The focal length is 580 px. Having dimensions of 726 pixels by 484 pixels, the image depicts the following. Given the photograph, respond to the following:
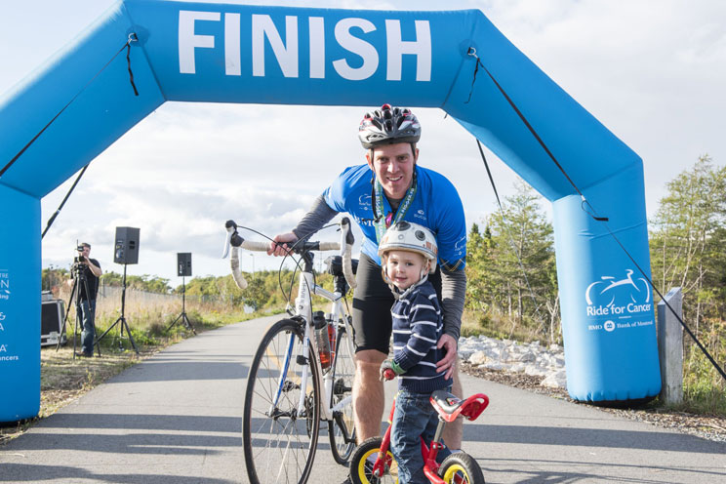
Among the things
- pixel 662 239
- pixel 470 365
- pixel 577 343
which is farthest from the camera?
pixel 662 239

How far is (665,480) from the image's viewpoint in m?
3.62

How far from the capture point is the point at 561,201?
5.90 m

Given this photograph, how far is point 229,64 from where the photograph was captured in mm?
5227

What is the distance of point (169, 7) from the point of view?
520 centimetres

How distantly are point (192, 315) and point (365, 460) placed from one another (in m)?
20.7

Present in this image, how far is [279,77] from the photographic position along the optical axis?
531cm

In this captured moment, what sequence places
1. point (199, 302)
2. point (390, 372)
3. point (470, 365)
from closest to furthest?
point (390, 372) → point (470, 365) → point (199, 302)

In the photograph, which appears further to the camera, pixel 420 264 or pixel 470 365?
pixel 470 365

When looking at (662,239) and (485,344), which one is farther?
(662,239)

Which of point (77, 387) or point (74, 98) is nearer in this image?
point (74, 98)

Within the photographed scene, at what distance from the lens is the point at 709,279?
49875mm

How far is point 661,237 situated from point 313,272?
185 feet

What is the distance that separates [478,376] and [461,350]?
2.79m

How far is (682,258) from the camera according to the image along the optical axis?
5091 cm

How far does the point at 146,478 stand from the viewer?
11.9 feet

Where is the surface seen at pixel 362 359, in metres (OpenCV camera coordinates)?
(0.00, 0.66, 3.23)

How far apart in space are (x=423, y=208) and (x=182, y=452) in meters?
2.65

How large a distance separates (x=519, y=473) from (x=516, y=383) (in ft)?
12.5

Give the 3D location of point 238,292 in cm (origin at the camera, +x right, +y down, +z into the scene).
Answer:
(-1125, 455, 5209)

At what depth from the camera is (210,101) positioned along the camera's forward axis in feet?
18.0

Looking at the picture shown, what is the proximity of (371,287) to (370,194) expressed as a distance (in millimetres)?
531

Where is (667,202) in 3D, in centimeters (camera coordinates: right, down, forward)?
(2803, -363, 5294)
